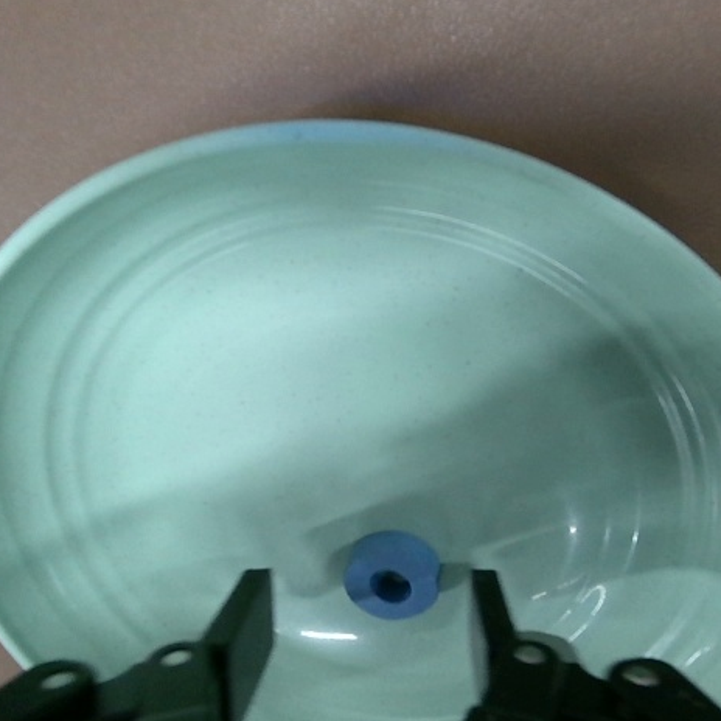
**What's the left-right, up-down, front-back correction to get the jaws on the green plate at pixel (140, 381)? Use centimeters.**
From the current fingertip position, the green plate is reached by moving 5.2cm to the left, 6.2cm up and 1.8cm back.

